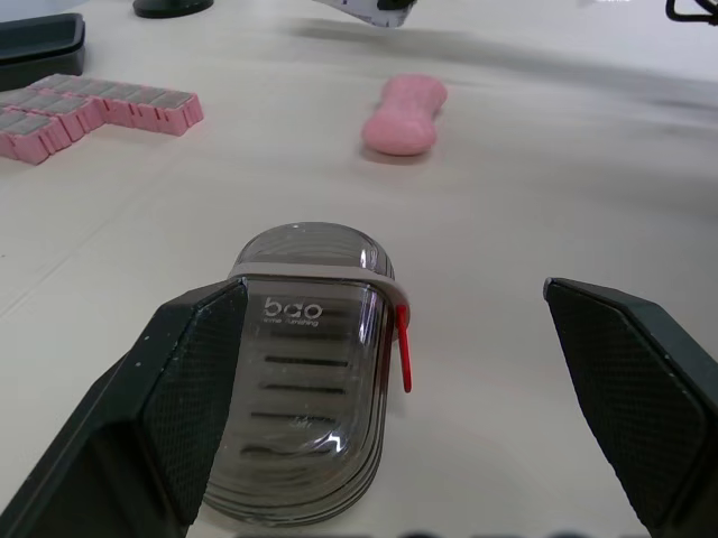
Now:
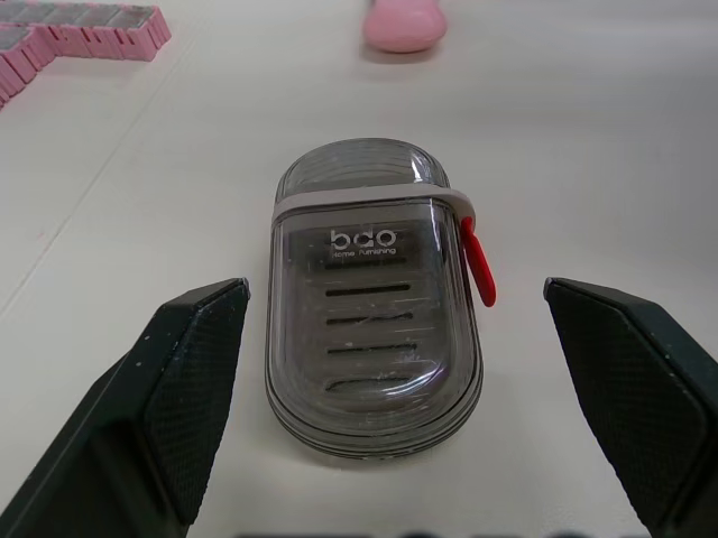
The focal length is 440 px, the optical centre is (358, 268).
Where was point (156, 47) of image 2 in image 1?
[188, 125]
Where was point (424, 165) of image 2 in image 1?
[372, 253]
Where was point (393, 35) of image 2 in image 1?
[387, 139]
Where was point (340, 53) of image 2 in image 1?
[342, 148]
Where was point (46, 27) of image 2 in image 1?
[101, 100]
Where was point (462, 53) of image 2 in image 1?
[449, 161]
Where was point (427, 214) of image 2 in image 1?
[358, 296]
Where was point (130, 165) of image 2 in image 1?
[135, 220]
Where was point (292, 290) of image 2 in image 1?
hidden
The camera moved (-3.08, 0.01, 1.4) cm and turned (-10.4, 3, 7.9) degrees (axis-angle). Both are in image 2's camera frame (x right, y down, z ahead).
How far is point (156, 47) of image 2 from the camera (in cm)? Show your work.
In image 1: (188, 125)
Lens distortion: small
Without the rotation = (188, 125) rotated by (10.4, -3, -7.9) degrees = (121, 55)
Disparity in x = 121 − 156 = -35 px
Pixels from centre = 121 − 358 = -237 px
Depth = (focal length × move right − pixels from centre × move ahead) ÷ disparity = (440 × (-3.08) − (-237) × 1.4) ÷ (-35) = (-1355.2 − (-331.8)) ÷ (-35) = -1023.4 ÷ (-35) = 29.2 cm
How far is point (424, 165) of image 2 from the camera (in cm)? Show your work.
In image 1: (372, 253)
Lens distortion: small
Without the rotation = (372, 253) rotated by (10.4, -3, -7.9) degrees = (341, 172)
Disparity in x = 341 − 424 = -83 px
Pixels from centre = 341 − 358 = -17 px
Depth = (focal length × move right − pixels from centre × move ahead) ÷ disparity = (440 × (-3.08) − (-17) × 1.4) ÷ (-83) = (-1355.2 − (-23.8)) ÷ (-83) = -1331.4 ÷ (-83) = 16.0 cm
